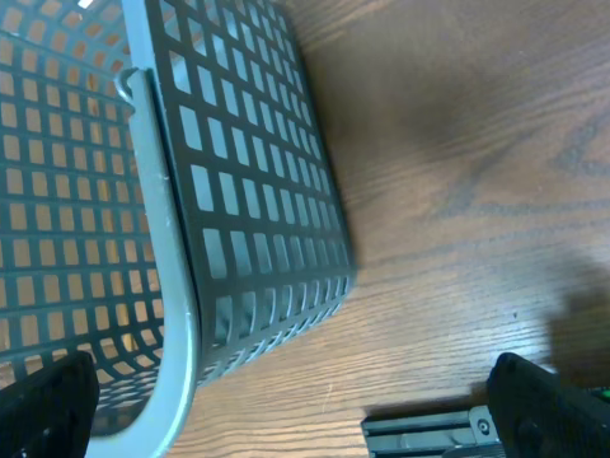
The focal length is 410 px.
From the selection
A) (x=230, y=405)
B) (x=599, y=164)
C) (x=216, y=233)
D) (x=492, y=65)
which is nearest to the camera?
(x=216, y=233)

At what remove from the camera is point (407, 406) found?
388mm

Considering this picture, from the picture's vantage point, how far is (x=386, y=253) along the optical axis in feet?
1.32

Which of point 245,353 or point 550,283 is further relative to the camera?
point 550,283

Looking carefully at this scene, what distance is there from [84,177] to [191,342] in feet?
0.97

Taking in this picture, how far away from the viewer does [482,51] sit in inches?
14.49

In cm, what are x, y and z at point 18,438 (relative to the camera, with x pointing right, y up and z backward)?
(-5.0, -3.7, -6.9)

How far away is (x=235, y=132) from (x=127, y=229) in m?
0.22

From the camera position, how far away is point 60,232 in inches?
13.40

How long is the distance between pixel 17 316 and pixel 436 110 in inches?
15.16

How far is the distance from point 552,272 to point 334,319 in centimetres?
19.9

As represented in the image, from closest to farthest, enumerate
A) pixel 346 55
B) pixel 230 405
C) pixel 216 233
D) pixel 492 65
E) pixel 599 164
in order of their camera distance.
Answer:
pixel 216 233
pixel 599 164
pixel 492 65
pixel 346 55
pixel 230 405

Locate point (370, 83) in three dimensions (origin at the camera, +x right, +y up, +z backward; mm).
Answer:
(66, 147, -420)

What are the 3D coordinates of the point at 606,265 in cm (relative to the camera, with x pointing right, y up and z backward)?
(22.7, -2.7, -31.7)

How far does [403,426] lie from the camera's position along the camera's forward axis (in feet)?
1.23

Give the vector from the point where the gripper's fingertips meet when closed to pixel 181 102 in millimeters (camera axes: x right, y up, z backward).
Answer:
(-56, 96, -106)

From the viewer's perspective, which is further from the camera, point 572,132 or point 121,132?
point 121,132

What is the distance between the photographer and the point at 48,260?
12.78 inches

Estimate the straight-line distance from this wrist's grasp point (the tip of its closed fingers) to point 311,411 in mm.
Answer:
378

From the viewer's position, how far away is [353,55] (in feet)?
1.41

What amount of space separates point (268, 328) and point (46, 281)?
208 mm

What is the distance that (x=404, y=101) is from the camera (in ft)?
1.32

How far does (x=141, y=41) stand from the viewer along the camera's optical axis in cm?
19.7

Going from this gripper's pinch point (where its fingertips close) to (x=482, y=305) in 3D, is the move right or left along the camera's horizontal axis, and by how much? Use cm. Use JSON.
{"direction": "right", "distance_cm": 15.7}

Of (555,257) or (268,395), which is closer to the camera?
(555,257)

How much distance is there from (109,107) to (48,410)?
42.7cm

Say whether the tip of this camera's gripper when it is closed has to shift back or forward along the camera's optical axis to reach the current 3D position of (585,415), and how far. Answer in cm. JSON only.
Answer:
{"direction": "back", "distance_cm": 3.0}
